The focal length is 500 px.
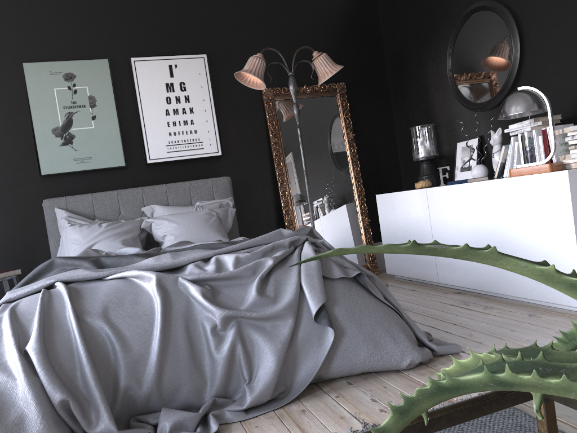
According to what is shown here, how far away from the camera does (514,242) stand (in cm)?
346

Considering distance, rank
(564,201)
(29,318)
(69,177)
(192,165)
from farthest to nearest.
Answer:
(192,165)
(69,177)
(564,201)
(29,318)

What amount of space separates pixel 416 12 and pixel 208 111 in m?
2.39

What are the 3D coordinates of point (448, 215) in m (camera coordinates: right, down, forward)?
(1.32, -0.09, 4.12)

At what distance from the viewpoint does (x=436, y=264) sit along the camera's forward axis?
438 centimetres

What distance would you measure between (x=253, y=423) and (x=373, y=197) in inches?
158

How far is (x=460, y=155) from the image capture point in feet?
15.7

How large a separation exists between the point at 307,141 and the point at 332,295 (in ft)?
10.4

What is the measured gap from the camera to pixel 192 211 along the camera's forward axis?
4.81 metres

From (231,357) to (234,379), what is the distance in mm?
111

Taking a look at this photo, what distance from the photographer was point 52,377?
2.07 m

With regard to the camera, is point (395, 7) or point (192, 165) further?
point (395, 7)

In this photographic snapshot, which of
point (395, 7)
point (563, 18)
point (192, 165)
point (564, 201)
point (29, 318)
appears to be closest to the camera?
point (29, 318)

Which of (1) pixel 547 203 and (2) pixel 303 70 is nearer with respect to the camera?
(1) pixel 547 203

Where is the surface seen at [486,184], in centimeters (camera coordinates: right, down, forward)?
(144, -31, 364)

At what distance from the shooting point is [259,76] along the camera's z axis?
15.1 feet

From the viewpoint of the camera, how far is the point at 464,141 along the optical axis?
4744 mm

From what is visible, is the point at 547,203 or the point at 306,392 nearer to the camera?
the point at 306,392

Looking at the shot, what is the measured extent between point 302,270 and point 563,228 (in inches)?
66.1

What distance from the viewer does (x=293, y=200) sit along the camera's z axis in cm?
538

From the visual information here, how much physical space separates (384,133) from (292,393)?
4.11m

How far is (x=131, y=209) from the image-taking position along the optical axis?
4825 millimetres

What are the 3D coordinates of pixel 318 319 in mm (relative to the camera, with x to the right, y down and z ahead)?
(151, 464, 2498)
